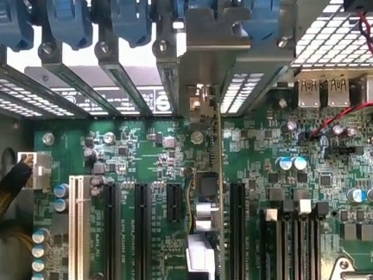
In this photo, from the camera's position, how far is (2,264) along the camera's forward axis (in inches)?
7.71

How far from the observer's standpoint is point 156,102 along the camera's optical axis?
230 millimetres

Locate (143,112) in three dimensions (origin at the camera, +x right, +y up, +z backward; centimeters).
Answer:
(-2.7, 1.7, -21.3)

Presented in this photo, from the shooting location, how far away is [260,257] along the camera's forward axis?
0.711ft

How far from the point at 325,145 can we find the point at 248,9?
14.4cm

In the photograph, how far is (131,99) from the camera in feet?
0.596

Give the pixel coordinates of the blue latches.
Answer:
(68, 12)

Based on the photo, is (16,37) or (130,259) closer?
(16,37)

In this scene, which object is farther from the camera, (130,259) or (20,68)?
(130,259)

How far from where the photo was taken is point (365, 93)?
0.661 ft

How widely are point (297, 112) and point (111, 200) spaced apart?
0.439 feet

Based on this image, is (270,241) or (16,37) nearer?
(16,37)

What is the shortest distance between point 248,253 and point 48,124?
15.9 centimetres

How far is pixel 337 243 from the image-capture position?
217 mm

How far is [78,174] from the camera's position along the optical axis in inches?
8.87

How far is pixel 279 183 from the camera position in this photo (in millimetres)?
222

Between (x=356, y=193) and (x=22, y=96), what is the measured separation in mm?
200

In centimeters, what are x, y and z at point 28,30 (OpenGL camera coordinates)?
(-5.3, 3.7, -11.4)
